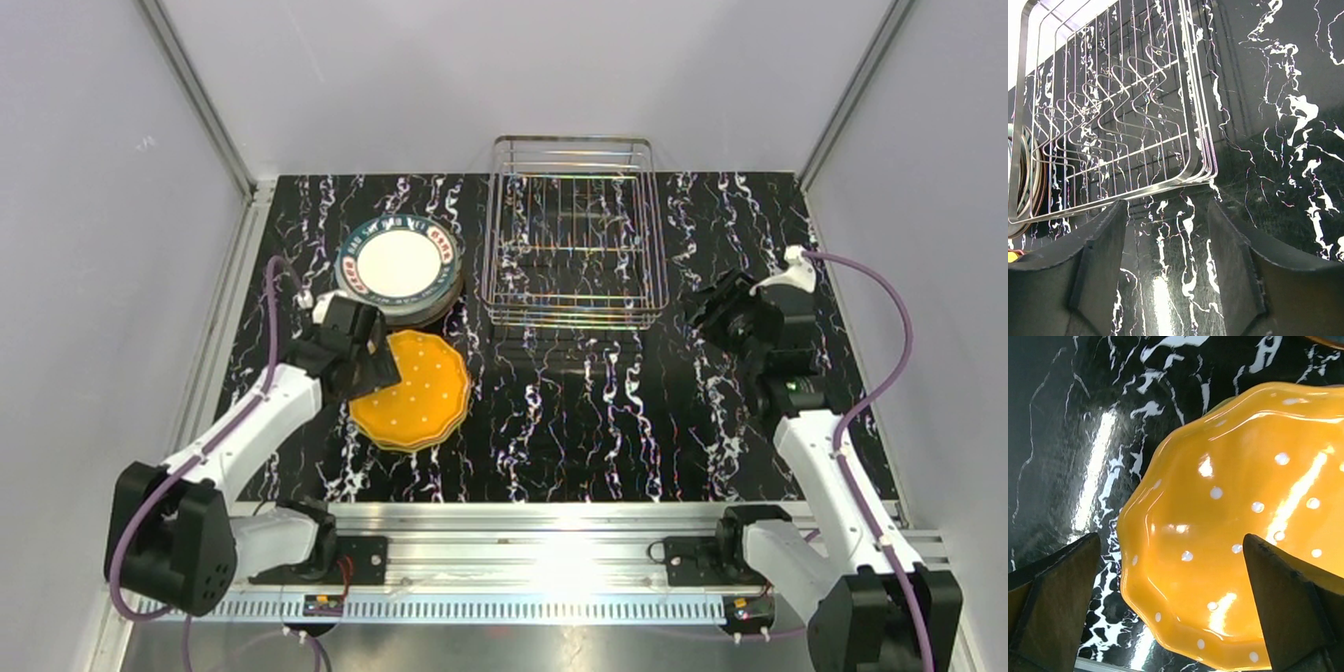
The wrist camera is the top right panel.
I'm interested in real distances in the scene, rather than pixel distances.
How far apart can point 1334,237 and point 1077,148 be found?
0.427 m

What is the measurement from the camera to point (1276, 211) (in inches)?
11.53

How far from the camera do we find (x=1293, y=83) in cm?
31.0

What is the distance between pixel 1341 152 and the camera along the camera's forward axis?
27.0 cm

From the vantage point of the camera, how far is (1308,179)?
0.925 ft

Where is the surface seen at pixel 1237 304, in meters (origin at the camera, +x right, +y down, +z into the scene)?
(0.020, 0.044, 0.087)

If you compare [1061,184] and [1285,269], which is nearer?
[1285,269]

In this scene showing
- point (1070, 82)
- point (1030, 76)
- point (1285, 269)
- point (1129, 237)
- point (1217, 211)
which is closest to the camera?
point (1285, 269)

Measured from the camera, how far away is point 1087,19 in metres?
0.551

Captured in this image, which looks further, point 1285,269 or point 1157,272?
point 1157,272

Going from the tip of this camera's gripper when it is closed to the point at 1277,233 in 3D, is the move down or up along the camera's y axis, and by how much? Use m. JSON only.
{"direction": "down", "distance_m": 0.048}

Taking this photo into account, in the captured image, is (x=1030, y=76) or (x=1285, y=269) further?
(x=1030, y=76)

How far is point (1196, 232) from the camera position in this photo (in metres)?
0.339

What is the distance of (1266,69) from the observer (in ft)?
1.084

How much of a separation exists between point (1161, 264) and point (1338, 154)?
9.55 inches

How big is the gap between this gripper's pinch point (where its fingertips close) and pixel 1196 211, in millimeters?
201

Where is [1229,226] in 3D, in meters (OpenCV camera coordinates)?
(0.020, 0.022, 0.103)

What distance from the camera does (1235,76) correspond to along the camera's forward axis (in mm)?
352

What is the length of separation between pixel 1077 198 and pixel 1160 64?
0.873 feet

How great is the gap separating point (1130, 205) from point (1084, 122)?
199 mm

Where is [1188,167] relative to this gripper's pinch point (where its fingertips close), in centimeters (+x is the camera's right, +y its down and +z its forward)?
(1.5, -2.1, 8.2)

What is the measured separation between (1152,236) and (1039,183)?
0.253 metres

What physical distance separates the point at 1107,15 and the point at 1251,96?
367mm

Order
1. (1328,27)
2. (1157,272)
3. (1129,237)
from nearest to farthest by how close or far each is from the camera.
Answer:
(1328,27), (1157,272), (1129,237)

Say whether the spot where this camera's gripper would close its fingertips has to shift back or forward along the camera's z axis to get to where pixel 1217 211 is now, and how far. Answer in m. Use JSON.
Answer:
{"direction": "back", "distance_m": 0.024}

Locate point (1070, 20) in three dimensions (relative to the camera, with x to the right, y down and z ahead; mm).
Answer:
(-213, -297, 546)

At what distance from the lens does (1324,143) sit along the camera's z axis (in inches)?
11.03
